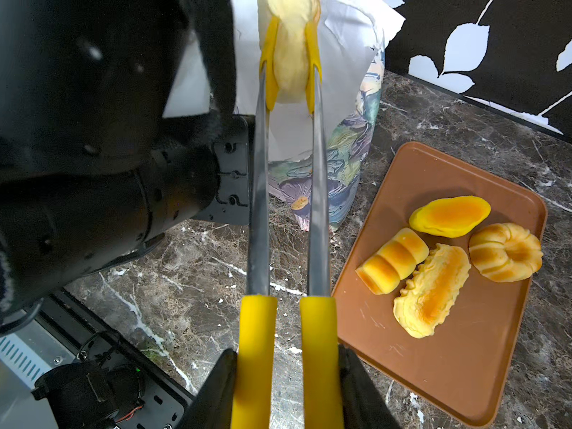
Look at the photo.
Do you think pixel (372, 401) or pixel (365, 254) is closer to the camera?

Looks like pixel (372, 401).

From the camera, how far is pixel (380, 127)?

Roughly 50.0 centimeters from the viewpoint.

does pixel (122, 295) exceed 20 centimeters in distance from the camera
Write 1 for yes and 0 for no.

1

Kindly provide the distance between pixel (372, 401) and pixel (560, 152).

I get 66.1 centimeters.

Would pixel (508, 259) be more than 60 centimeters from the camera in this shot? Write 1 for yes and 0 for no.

0

